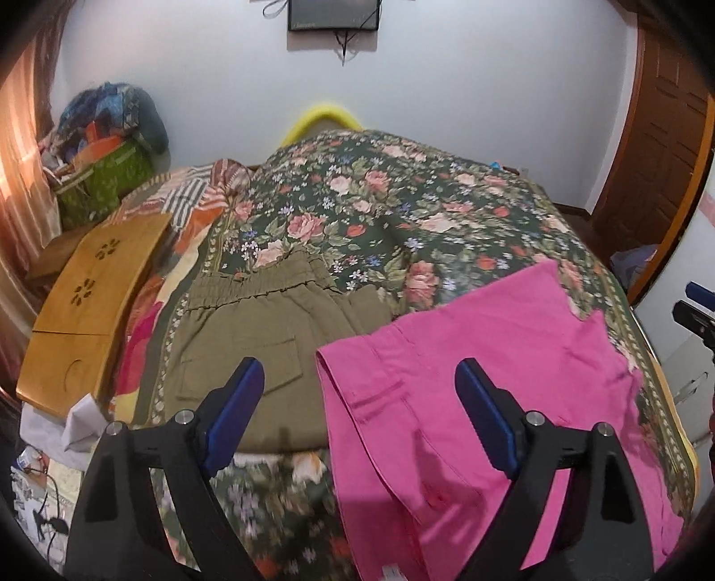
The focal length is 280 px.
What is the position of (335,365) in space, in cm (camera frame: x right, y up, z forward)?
(-1.7, -5.8, 20.2)

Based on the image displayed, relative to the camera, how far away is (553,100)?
41.59 inches

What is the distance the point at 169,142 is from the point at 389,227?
56.58 inches

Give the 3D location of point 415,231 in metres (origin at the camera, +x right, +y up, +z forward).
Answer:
(0.076, 0.076, 0.355)

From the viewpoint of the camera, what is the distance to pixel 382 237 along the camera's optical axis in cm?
38.9

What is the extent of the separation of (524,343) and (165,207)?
2.730 feet

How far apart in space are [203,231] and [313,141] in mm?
328

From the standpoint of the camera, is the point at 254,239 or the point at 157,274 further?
the point at 157,274

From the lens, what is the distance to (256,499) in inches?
5.77

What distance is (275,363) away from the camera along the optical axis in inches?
8.47

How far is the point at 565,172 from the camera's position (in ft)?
4.753

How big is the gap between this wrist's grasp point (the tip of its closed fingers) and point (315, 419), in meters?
0.091

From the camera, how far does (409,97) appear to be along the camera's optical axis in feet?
3.661

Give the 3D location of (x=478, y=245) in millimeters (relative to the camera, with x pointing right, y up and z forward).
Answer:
(151, 55, 320)

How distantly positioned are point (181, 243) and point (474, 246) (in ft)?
2.111

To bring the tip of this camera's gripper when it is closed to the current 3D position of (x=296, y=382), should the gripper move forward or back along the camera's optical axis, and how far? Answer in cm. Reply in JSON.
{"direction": "forward", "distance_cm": 7.5}

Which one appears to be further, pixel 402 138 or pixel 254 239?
pixel 402 138

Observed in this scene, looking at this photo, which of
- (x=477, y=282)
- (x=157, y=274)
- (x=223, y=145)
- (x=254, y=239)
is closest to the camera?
(x=477, y=282)

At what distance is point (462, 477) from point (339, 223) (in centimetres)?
37.7

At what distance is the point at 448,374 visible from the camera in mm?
218

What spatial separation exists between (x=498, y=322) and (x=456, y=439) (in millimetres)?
135

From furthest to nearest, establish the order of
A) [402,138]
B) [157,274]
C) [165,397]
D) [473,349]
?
[402,138] → [157,274] → [473,349] → [165,397]

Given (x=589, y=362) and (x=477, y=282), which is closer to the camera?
(x=589, y=362)

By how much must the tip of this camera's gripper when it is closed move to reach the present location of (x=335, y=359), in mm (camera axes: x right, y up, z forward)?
(-17, -19, 75)

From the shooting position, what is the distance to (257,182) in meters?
0.533

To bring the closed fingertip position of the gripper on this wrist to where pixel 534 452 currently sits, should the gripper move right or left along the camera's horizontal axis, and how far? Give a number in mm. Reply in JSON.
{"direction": "right", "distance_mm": 46}

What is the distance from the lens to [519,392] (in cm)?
20.2
